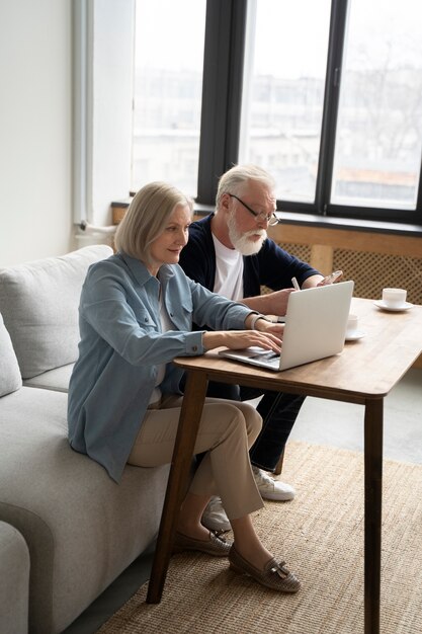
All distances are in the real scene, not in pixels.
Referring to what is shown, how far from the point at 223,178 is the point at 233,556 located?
115 cm

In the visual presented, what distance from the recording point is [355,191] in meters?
4.46

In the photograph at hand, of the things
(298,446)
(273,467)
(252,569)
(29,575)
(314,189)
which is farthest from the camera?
(314,189)

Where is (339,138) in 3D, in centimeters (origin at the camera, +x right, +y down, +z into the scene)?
(70, -97, 443)

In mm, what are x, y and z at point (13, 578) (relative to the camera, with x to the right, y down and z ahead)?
(-399, 529, 1642)

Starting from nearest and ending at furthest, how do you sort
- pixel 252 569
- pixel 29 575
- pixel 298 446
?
1. pixel 29 575
2. pixel 252 569
3. pixel 298 446

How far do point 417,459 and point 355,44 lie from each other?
2.32m

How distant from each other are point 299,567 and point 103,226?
108 inches

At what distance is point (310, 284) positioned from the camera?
268cm

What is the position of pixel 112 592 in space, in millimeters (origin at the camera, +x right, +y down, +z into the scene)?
(-255, 718, 2111)

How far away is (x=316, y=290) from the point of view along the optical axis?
187cm

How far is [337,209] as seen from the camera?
4.47m

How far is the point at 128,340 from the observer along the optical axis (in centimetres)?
189

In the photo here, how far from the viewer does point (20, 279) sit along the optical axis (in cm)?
255

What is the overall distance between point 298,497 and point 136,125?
9.22ft

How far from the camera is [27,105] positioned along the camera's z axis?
3834 millimetres

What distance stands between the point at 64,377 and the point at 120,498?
694 millimetres

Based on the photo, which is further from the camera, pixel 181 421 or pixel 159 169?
pixel 159 169

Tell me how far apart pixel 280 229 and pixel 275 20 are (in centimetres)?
115

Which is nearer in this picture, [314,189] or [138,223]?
[138,223]

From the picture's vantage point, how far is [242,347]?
6.39 ft

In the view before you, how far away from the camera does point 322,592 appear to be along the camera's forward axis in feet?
6.95
